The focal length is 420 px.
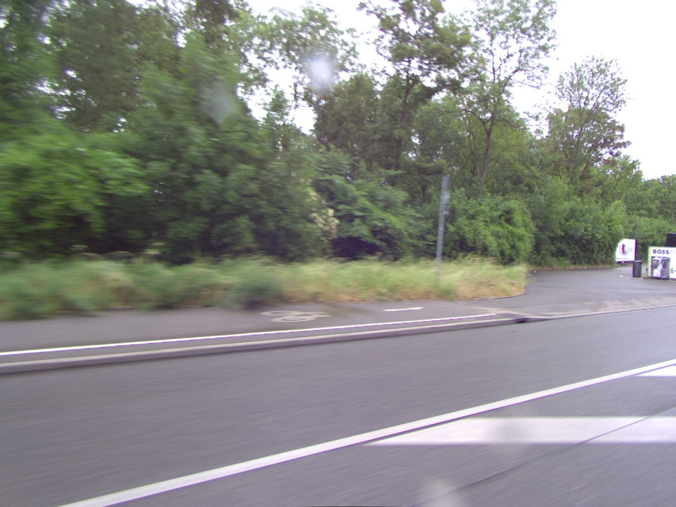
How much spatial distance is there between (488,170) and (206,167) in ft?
100

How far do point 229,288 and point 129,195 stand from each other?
4624 mm

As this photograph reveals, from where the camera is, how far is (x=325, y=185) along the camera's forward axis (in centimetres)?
1894

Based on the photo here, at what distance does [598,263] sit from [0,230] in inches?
1706

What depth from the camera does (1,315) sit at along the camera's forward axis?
6.86 metres

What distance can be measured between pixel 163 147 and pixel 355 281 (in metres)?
6.76

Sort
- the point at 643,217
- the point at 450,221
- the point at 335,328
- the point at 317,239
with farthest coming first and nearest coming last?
the point at 643,217 → the point at 450,221 → the point at 317,239 → the point at 335,328

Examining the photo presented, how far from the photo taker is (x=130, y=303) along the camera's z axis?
8228 mm

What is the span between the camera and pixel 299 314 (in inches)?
330

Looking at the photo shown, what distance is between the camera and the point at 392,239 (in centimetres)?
2060

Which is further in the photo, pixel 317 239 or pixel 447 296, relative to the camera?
pixel 317 239

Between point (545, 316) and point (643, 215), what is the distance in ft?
221

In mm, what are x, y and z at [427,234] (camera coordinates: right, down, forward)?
(5022, -1012, 23150)

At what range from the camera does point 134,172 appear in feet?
39.8

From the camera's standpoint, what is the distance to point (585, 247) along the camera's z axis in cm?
3749

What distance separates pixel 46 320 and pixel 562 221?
38047 millimetres

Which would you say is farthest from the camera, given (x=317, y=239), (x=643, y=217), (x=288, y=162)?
(x=643, y=217)

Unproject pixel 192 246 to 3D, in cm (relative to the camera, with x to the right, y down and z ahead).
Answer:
(-435, -18, 1258)

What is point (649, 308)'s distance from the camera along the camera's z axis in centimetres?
1173

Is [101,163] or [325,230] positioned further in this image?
[325,230]

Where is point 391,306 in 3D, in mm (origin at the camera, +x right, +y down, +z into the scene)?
(1256, 1198, 9730)

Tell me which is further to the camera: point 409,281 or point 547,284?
point 547,284

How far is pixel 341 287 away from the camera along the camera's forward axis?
10906 mm
